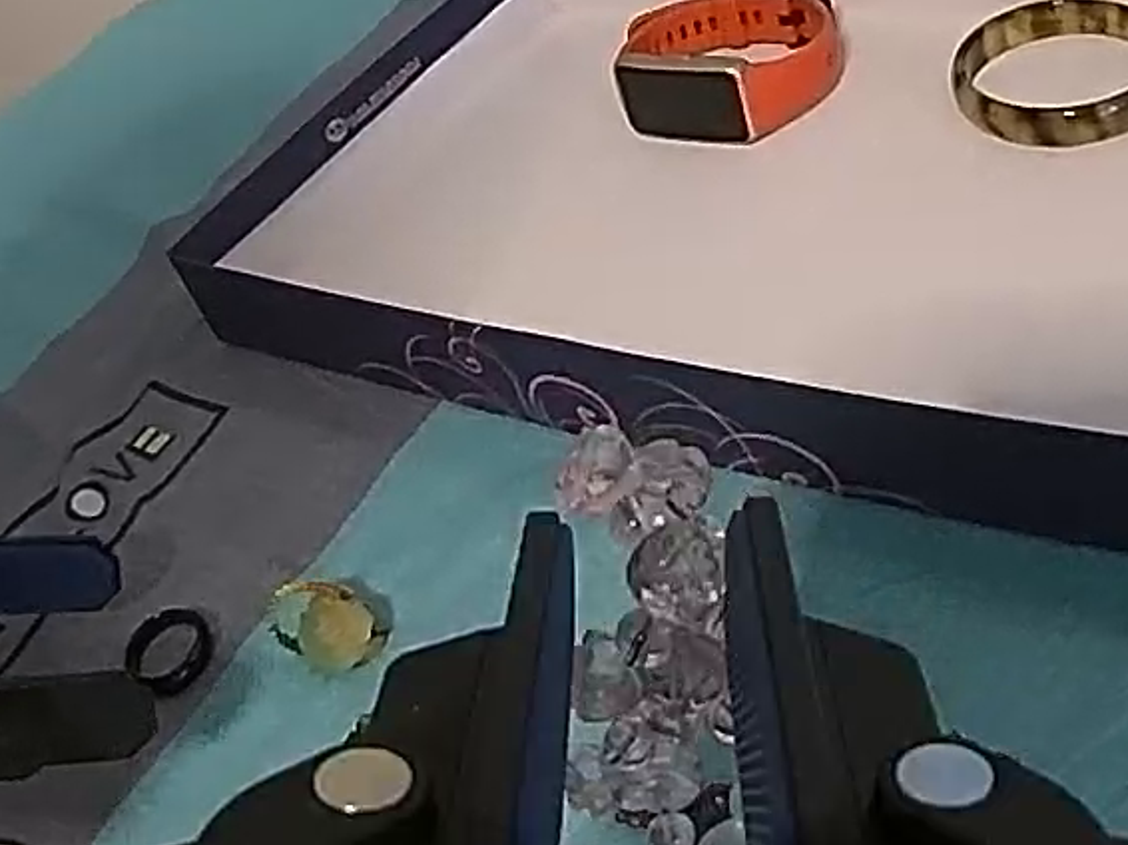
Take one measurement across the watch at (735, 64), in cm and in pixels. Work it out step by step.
True size: about 6.4 cm
Endpoints: (614, 72), (841, 58)
Size in the image = sqrt((841 - 614)^2 + (72 - 58)^2) = 227 px
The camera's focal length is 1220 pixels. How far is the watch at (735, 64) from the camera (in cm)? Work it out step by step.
Depth = focal length * true size / size in the image = 1220 * 6.4 / 227 = 34.4 cm
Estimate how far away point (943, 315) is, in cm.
26.1
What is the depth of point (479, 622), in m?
0.234
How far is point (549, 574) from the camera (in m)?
0.108
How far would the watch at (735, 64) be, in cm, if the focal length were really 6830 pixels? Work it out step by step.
Depth = focal length * true size / size in the image = 6830 * 6.4 / 227 = 192.6 cm
